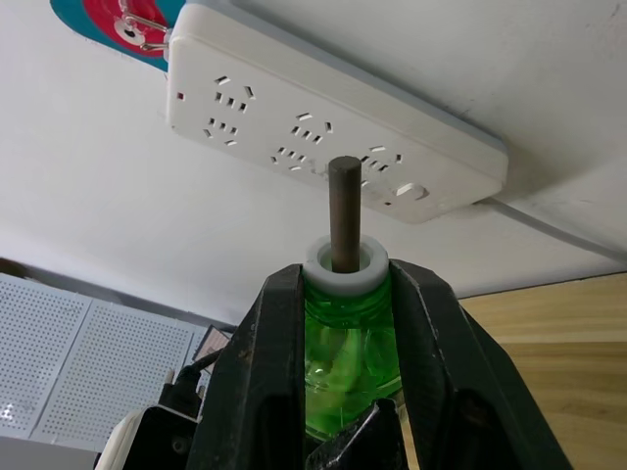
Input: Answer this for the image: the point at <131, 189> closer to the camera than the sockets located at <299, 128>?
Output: No.
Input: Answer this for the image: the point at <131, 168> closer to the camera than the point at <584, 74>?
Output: No.
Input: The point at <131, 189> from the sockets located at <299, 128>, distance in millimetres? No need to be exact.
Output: 295mm.
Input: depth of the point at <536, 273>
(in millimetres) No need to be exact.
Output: 359mm.
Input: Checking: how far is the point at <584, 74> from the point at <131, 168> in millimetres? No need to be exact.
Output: 360mm.
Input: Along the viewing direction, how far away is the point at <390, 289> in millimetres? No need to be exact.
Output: 94mm.
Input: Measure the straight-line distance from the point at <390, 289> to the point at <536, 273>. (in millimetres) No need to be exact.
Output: 327mm.
